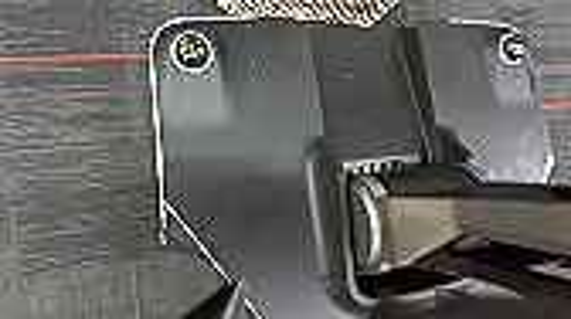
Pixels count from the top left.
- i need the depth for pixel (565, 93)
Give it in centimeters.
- 93.5 centimeters.
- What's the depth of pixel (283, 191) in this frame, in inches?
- 16.0 inches.
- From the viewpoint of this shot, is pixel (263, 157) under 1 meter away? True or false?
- True.
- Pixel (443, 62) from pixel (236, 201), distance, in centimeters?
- 40.6 centimeters.
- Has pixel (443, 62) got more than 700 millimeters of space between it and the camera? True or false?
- False.
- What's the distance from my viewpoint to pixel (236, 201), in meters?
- 0.393 meters.
